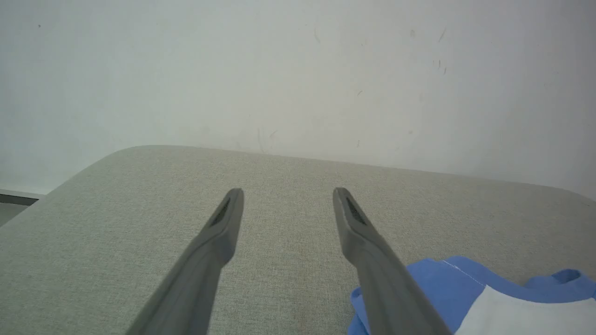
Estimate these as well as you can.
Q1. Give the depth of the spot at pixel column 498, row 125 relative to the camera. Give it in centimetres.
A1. Somewhere near 57.4 centimetres.

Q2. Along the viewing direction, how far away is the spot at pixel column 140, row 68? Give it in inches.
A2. Around 21.4 inches.

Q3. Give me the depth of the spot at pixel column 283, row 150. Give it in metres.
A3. The camera is 0.641 metres from the spot at pixel column 283, row 150.

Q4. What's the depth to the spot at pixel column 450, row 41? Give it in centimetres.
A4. Roughly 48.2 centimetres from the viewpoint.

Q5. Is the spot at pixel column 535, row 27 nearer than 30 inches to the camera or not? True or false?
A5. true

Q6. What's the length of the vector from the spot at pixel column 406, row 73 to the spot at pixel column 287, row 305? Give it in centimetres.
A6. Somewhere around 53.0 centimetres.

